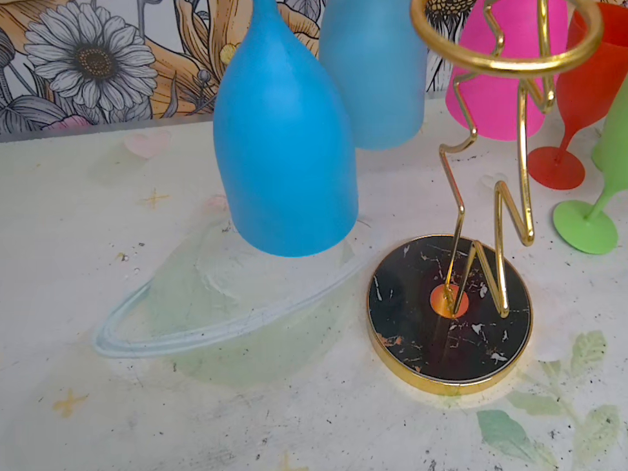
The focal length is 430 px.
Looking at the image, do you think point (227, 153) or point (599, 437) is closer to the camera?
point (227, 153)

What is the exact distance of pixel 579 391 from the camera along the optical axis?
0.328 m

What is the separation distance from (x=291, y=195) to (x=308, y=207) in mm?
13

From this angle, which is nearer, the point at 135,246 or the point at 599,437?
the point at 599,437

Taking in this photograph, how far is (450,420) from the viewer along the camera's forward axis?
0.331 meters

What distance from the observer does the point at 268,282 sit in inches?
17.48

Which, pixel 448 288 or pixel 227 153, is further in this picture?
pixel 448 288

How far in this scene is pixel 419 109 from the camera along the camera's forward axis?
13.03 inches

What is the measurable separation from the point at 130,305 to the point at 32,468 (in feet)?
0.447

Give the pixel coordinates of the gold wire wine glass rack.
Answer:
[450,310]

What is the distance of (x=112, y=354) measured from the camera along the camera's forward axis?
0.414 metres

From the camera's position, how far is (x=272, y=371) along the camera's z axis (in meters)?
0.383

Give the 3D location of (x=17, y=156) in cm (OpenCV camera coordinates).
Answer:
(-32.5, -7.9, 60.0)

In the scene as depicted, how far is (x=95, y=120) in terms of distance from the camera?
0.662 meters

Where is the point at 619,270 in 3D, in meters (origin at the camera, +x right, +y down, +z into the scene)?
(0.321, 0.032, 0.399)

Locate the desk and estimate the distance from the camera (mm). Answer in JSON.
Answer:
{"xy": [210, 444], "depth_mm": 351}

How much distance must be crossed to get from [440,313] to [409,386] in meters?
0.067

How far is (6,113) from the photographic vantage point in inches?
25.49

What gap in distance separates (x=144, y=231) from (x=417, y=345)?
30.8 cm
